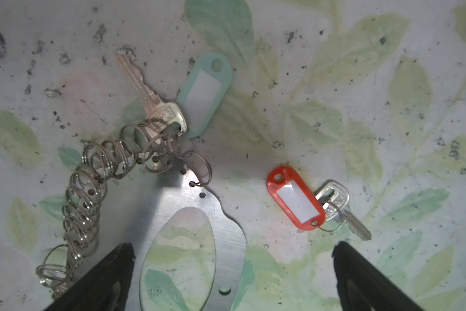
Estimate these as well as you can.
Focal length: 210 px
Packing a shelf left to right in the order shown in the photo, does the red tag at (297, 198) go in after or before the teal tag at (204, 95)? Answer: after
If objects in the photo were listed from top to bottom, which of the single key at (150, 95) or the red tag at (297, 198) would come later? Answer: the red tag
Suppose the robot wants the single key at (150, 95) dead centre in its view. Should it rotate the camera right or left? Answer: left
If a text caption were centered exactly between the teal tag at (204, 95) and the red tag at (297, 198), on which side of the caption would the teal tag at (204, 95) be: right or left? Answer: left
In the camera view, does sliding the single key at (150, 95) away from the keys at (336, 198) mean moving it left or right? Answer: left
